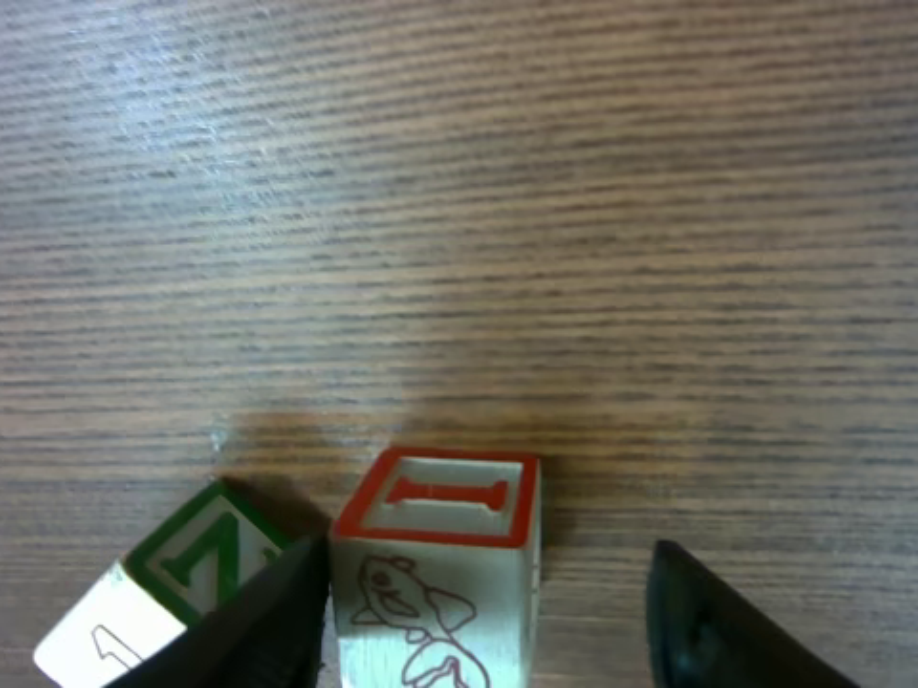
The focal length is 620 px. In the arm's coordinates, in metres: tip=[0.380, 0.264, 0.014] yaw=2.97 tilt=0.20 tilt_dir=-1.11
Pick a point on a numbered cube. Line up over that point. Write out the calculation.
Numbered cube: at (437, 528)
Spot straight below the gripper: (486, 569)
Offset right in the picture ≈ -0.006 m
Offset up in the picture ≈ 0.008 m
Picture right, in the arm's axes = (cos(yaw), sin(yaw)) = (cos(2.97), sin(2.97)) = (-0.985, 0.171)
Picture up, in the arm's axes = (-sin(yaw), cos(yaw)) = (-0.171, -0.985)
Move = offset right × picture right + offset up × picture up = -0.006 × (-0.985, 0.171) + 0.008 × (-0.171, -0.985) = (0.005, -0.009) m
Target = tip + move = (0.380, 0.264) + (0.005, -0.009) = (0.385, 0.255) m
Distance to move = √(0.005² + (-0.009)²) = 0.010 m
Lined up to begin with (within 0.02 m)? 0.010 < 0.02, so yes
